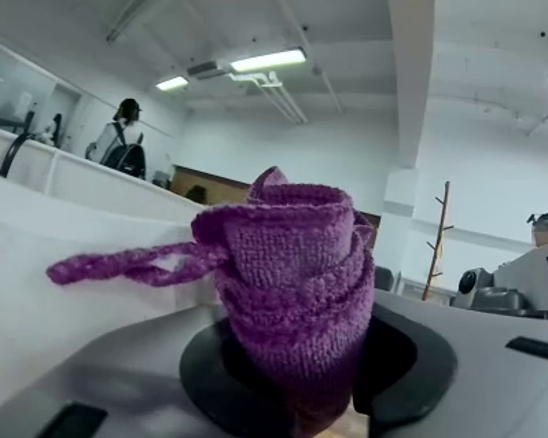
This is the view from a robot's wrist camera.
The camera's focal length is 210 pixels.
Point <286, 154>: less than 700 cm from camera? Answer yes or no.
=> Yes.
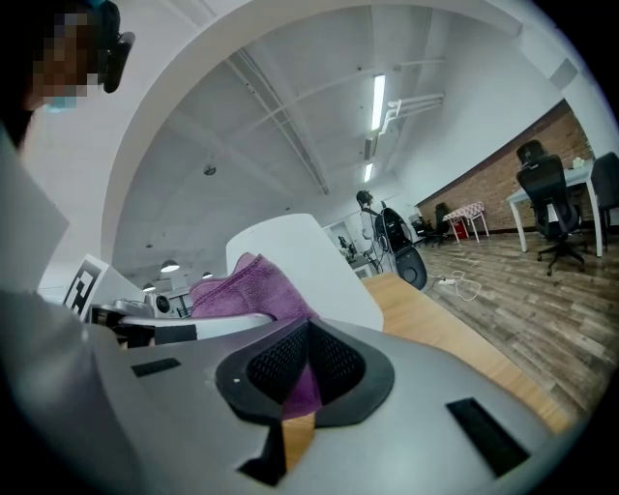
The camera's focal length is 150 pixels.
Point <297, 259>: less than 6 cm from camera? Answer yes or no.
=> No.
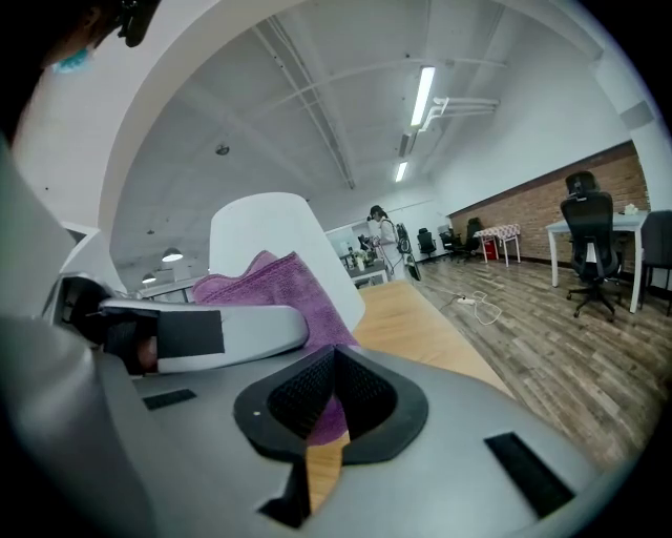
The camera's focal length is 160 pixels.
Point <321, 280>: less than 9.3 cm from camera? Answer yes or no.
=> No.
